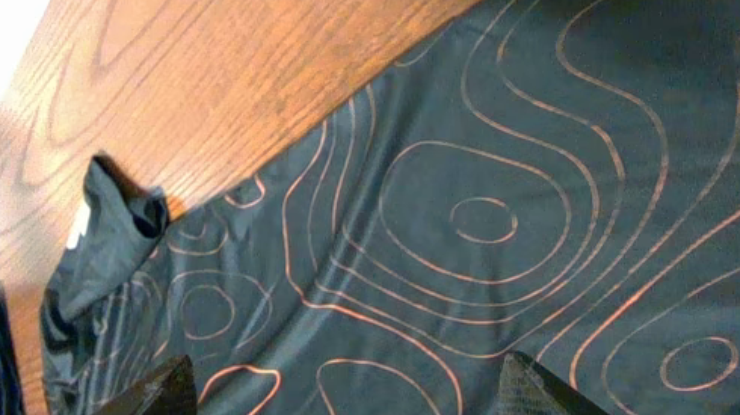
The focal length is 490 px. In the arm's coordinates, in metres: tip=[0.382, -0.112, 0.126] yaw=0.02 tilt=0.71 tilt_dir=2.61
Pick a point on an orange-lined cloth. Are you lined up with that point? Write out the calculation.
Orange-lined cloth: pixel (547, 171)
Going straight down, the gripper lands at: (537, 275)
Error right in the image: about 0.002 m
Error up in the image: about 0.044 m
Image right, in the arm's axes = (cos(yaw), sin(yaw)) = (cos(0.02), sin(0.02)) = (1.000, 0.020)
Image up, in the arm's axes = (-sin(yaw), cos(yaw)) = (-0.020, 1.000)
Move = error right * image right + error up * image up = 0.002 * (1.000, 0.020) + 0.044 * (-0.020, 1.000) = (0.001, 0.044) m
New position = tip + move = (0.382, -0.112) + (0.001, 0.044) = (0.383, -0.068) m
Distance to move = sqrt(0.001^2 + 0.044^2) = 0.044 m
Lined up (within 0.02 m)? 0.044 >= 0.02, so no
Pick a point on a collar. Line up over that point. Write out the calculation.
Collar: pixel (107, 231)
Going straight down, the gripper lands at: (537, 275)
Error right in the image: about -0.332 m
Error up in the image: about -0.005 m, after correcting for the viewing angle (in raw pixels, the point is above the landing spot)
Image right, in the arm's axes = (cos(yaw), sin(yaw)) = (cos(0.02), sin(0.02)) = (1.000, 0.020)
Image up, in the arm's axes = (-sin(yaw), cos(yaw)) = (-0.020, 1.000)
Move = error right * image right + error up * image up = -0.332 * (1.000, 0.020) + (-0.005) * (-0.020, 1.000) = (-0.332, -0.012) m
New position = tip + move = (0.382, -0.112) + (-0.332, -0.012) = (0.050, -0.124) m
Distance to move = sqrt((-0.332)^2 + (-0.012)^2) = 0.332 m
Lined up to begin with (within 0.02 m)? 0.332 >= 0.02, so no
